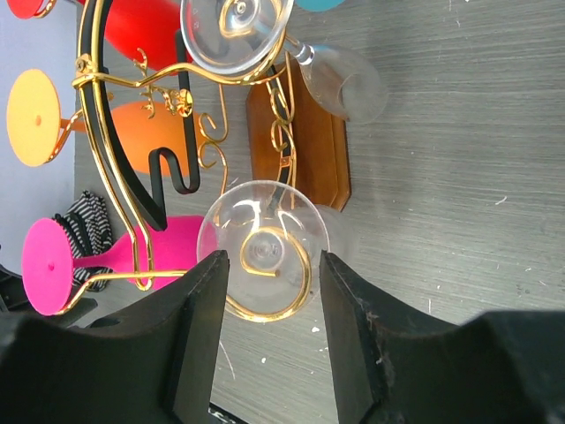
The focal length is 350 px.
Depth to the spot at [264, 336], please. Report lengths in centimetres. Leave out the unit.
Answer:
51.4
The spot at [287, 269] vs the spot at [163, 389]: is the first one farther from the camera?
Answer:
Yep
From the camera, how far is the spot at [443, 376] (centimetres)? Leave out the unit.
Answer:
4.6
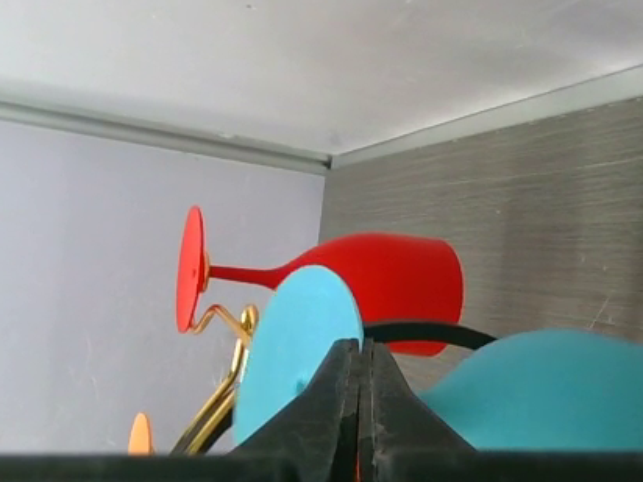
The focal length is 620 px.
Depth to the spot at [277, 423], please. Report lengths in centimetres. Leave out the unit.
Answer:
9.1
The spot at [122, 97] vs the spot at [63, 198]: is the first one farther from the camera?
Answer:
Nope
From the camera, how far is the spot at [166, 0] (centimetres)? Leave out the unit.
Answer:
42.8
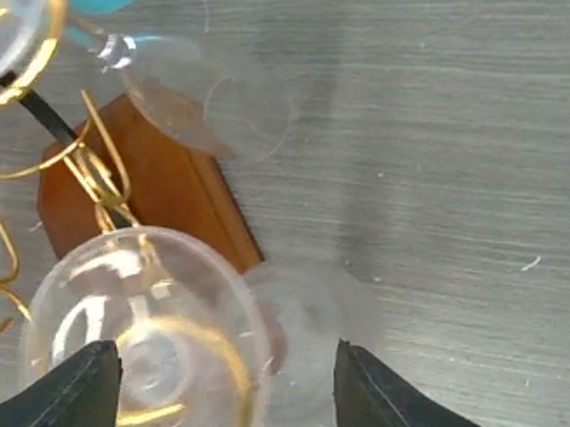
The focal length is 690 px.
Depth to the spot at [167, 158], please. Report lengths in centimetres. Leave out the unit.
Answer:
45.9
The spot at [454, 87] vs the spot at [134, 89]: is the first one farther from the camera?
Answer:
Yep
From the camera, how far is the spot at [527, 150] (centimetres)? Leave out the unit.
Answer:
40.6
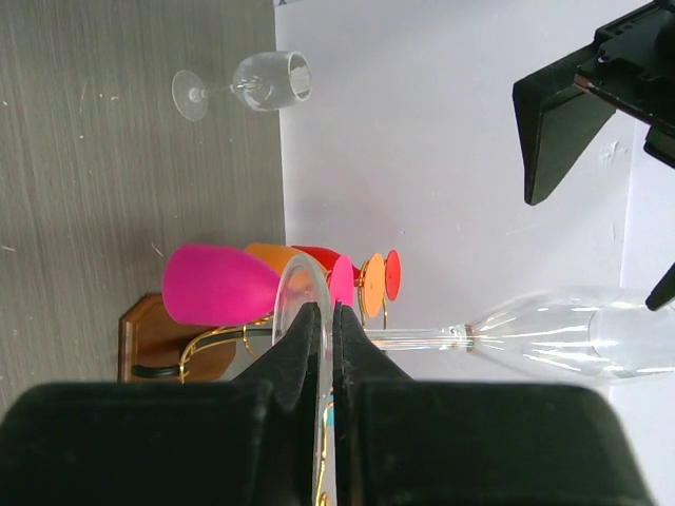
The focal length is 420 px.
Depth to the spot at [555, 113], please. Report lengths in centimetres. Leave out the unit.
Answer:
21.6
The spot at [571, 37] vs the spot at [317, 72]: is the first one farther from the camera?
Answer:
Nope
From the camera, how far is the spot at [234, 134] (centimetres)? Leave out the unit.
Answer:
67.8
